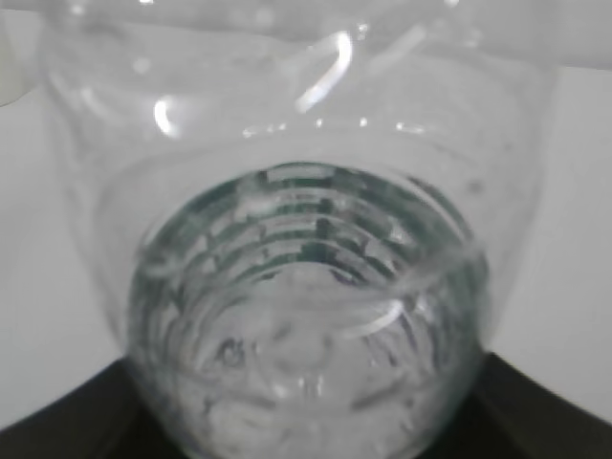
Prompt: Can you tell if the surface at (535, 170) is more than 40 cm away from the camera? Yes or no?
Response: no

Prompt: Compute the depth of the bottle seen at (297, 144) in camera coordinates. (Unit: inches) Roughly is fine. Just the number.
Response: 14

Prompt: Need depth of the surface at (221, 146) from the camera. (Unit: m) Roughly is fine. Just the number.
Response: 0.35

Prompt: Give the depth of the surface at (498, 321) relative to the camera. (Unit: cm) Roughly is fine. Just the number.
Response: 23

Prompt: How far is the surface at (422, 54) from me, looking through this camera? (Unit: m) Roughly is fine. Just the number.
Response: 0.43

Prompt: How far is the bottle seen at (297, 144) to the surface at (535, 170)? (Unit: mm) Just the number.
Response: 167

